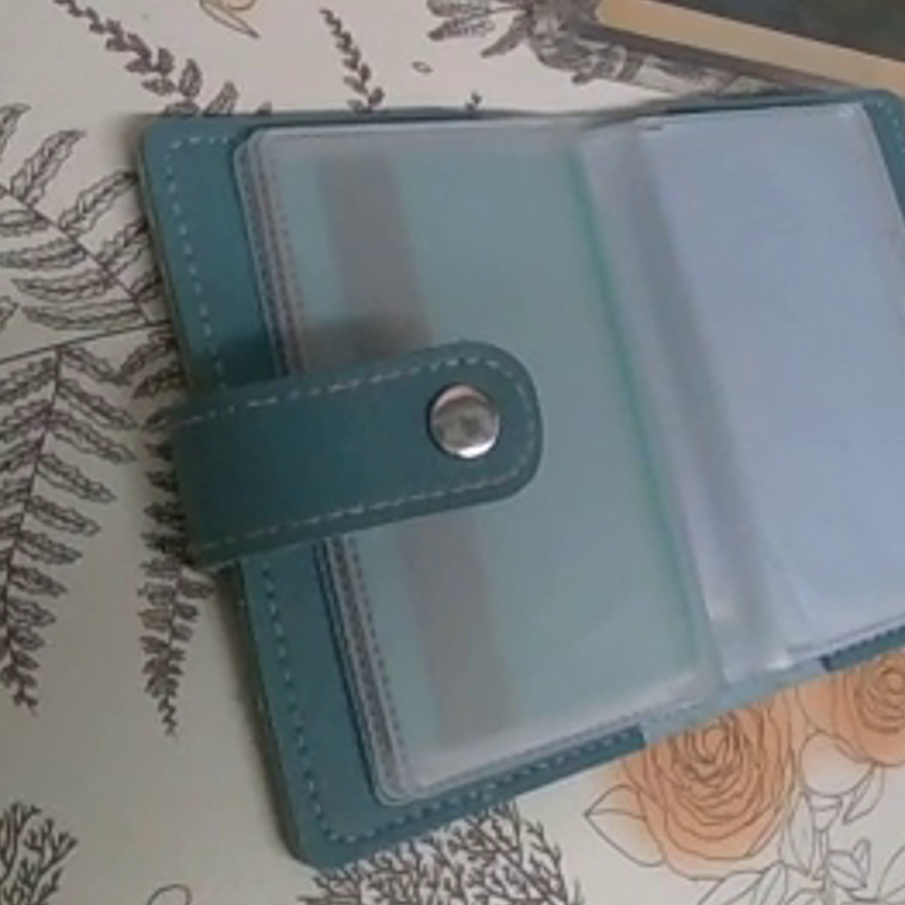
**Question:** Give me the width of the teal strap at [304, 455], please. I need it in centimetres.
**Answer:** 2.0

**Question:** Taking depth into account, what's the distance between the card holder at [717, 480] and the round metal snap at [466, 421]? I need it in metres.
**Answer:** 0.058

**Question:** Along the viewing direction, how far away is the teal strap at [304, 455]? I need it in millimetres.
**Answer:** 169

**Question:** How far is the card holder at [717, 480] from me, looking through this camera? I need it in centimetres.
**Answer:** 21.8

